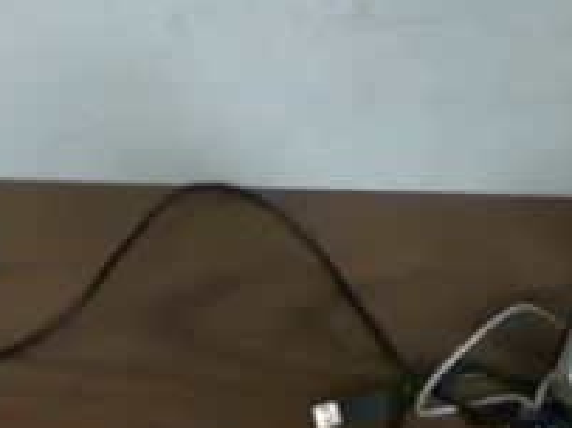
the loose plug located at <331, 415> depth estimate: 0.507 m
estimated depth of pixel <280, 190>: 0.620 m
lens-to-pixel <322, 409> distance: 0.510 m
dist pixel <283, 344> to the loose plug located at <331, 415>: 0.054 m
